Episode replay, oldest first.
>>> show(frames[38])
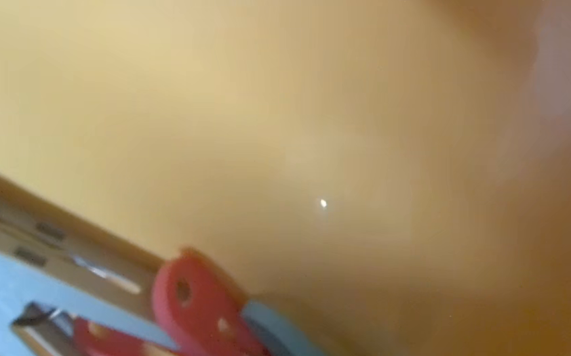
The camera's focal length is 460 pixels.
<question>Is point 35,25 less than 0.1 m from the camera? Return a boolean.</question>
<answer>true</answer>
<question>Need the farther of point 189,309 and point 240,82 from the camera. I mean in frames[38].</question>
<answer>point 189,309</answer>
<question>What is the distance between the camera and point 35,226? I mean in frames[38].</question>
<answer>0.09 m</answer>
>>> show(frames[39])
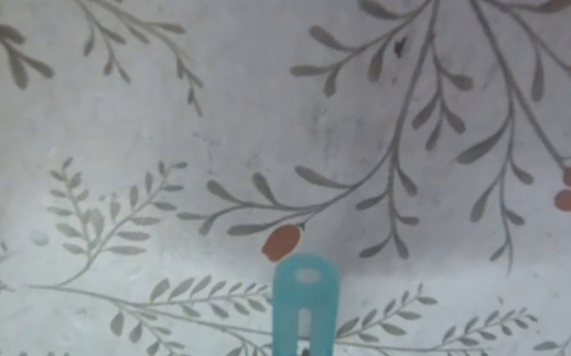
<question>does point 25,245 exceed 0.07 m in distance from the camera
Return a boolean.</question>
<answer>true</answer>
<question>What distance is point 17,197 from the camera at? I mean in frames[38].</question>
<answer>0.09 m</answer>
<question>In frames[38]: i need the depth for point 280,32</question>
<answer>0.06 m</answer>
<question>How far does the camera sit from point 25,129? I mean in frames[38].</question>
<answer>0.08 m</answer>
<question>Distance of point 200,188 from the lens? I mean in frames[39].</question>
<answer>0.11 m</answer>
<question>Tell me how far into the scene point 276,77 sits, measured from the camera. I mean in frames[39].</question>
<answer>0.10 m</answer>
